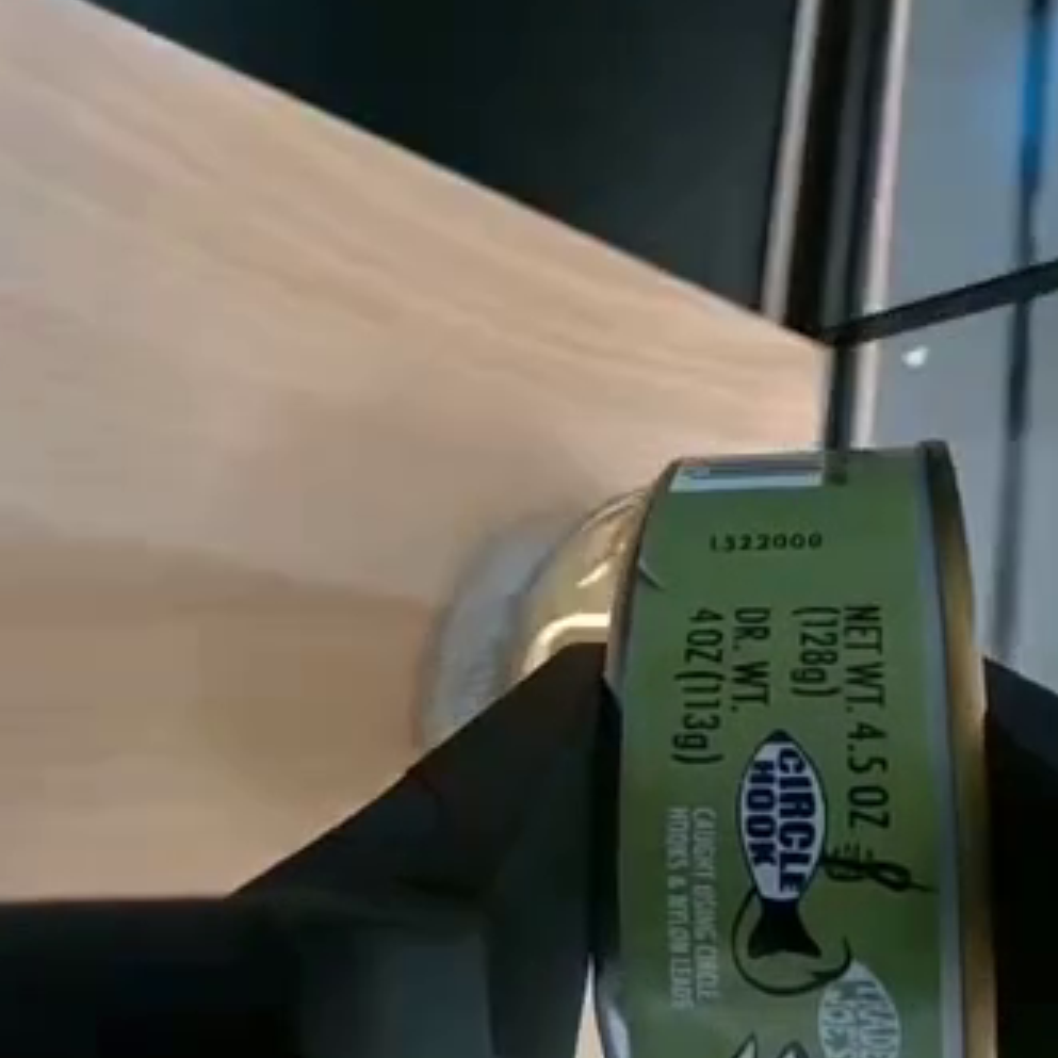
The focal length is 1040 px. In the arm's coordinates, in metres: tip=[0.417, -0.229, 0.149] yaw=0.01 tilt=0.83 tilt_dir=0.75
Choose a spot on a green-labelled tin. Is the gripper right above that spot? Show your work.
Green-labelled tin: at (803, 743)
Where the gripper would land: (378, 683)
Error right in the picture ~ -0.017 m, after correcting for the viewing angle (in raw pixels, the point is right of the landing spot)
Error up in the picture ~ -0.004 m
Picture right, in the arm's axes = (cos(yaw), sin(yaw)) = (cos(0.01), sin(0.01)) = (1.000, 0.010)
Picture up, in the arm's axes = (-sin(yaw), cos(yaw)) = (-0.010, 1.000)
Move = error right * picture right + error up * picture up = -0.017 * (1.000, 0.010) + (-0.004) * (-0.010, 1.000) = (-0.017, -0.004) m
New position = tip + move = (0.417, -0.229) + (-0.017, -0.004) = (0.400, -0.233) m
Length of the move = sqrt((-0.017)**2 + (-0.004)**2) = 0.017 m
Lined up (within 0.02 m)? 0.017 < 0.02, so yes
